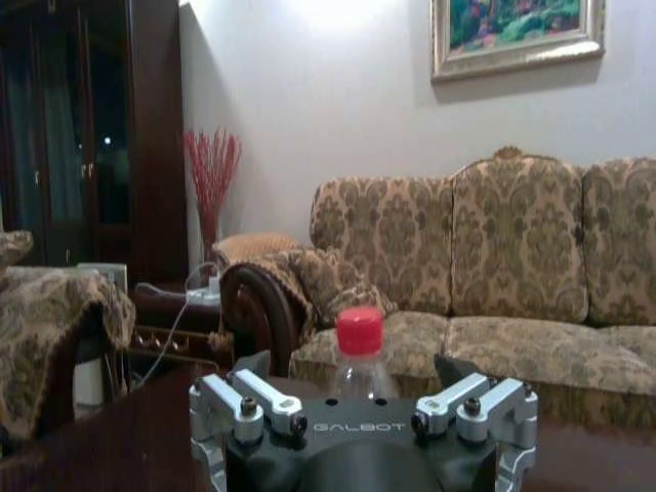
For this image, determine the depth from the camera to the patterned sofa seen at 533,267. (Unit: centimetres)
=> The depth is 143.6 cm.
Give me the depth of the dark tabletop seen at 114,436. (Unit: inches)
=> 21.8 in.
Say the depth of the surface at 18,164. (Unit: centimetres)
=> Approximately 261.3 cm.
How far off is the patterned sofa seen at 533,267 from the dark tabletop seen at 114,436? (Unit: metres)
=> Approximately 1.534 m.
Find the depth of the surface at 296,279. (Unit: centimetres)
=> That's 138.4 cm.
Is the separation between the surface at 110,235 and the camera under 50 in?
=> Nope
